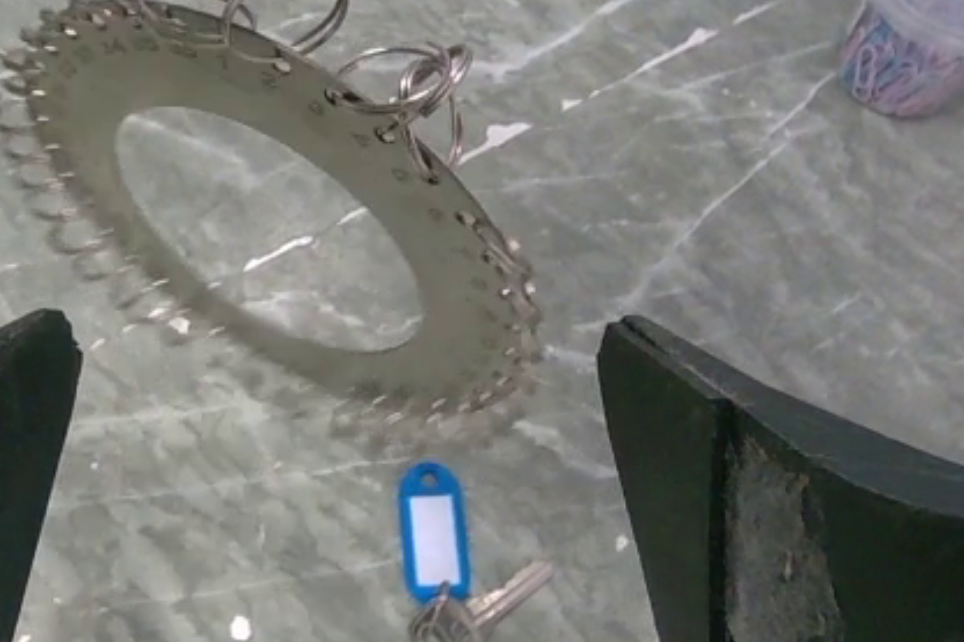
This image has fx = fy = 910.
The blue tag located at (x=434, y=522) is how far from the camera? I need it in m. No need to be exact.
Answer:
0.31 meters
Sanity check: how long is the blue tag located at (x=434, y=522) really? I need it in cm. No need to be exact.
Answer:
4 centimeters
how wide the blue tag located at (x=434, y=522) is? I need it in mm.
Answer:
22 millimeters
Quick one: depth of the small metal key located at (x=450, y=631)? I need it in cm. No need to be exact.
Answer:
29 centimeters
